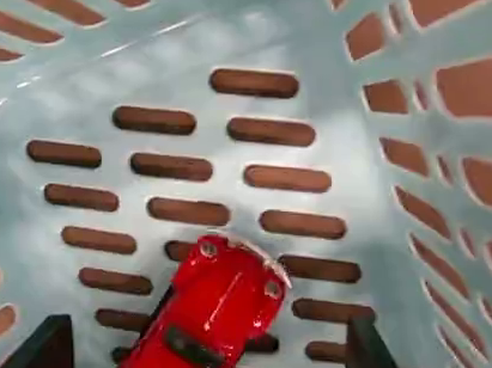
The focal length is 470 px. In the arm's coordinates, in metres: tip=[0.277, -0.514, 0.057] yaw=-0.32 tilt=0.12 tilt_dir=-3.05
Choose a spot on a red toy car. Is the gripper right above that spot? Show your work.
Red toy car: pixel (193, 341)
Spot straight below the gripper: (222, 298)
Error right in the image: about -0.011 m
Error up in the image: about -0.015 m
Image right, in the arm's axes = (cos(yaw), sin(yaw)) = (cos(-0.32), sin(-0.32)) = (0.949, -0.315)
Image up, in the arm's axes = (-sin(yaw), cos(yaw)) = (0.315, 0.949)
Move = error right * image right + error up * image up = -0.011 * (0.949, -0.315) + (-0.015) * (0.315, 0.949) = (-0.015, -0.011) m
Target = tip + move = (0.277, -0.514) + (-0.015, -0.011) = (0.262, -0.525) m
Distance to move = sqrt((-0.015)^2 + (-0.011)^2) = 0.019 m
Lined up (within 0.02 m)? 0.019 < 0.02, so yes
